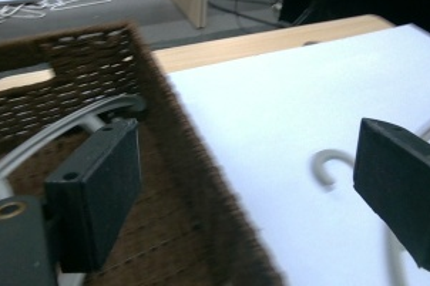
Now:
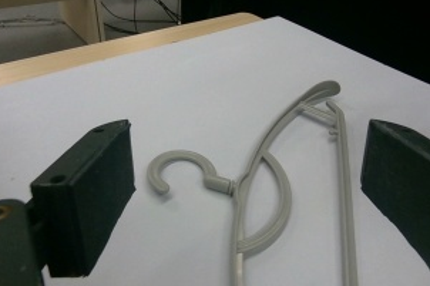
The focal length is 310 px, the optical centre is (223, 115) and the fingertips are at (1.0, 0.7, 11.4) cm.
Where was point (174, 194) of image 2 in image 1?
[336, 185]
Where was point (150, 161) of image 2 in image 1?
[311, 156]
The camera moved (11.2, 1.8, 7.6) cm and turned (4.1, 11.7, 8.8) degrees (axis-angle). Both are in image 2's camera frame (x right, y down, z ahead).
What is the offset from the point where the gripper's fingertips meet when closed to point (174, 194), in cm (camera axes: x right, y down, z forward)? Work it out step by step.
Match in image 1: (336, 185)
Lens distortion: small
With the camera's turn undone = (336, 185) rotated by (-4.1, -11.7, -8.8) degrees = (280, 191)
Shift in x = 280 - 174 = 106 px
Pixels from centre = 280 - 223 = 57 px
Depth = (focal length * move right - pixels from centre * move ahead) / shift = (310 * 11.2 - 57 * 7.6) / 106 = (3472 - 433.2) / 106 = 3038.8 / 106 = 28.7 cm
Right of the camera = (x - centre x) * depth / focal length = (174 - 223) * 28.7 / 310 = -4.5 cm
Down from the camera = (y - centre y) * depth / focal length = (194 - 115) * 28.7 / 310 = 7.3 cm
Offset = (right, down, depth) - fingertips = (-4.5, 7.3, 28.7) - (1.0, 0.7, 11.4) = (-5.5, 6.6, 17.3) cm
Would the fingertips close on that exact spot? no
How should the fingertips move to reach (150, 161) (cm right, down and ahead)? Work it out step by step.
Match in image 1: (311, 156)
Lens distortion: small
With the camera's turn undone = (311, 156) rotated by (-4.1, -11.7, -8.8) degrees = (253, 168)
Shift in x = 253 - 150 = 103 px
Pixels from centre = 253 - 223 = 30 px
Depth = (focal length * move right - pixels from centre * move ahead) / shift = (310 * 11.2 - 30 * 7.6) / 103 = (3472 - 228) / 103 = 3244 / 103 = 31.5 cm
Right of the camera = (x - centre x) * depth / focal length = (150 - 223) * 31.5 / 310 = -7.4 cm
Down from the camera = (y - centre y) * depth / focal length = (161 - 115) * 31.5 / 310 = 4.7 cm
Offset = (right, down, depth) - fingertips = (-7.4, 4.7, 31.5) - (1.0, 0.7, 11.4) = (-8.4, 4.0, 20.1) cm
Would the fingertips close on that exact spot? no
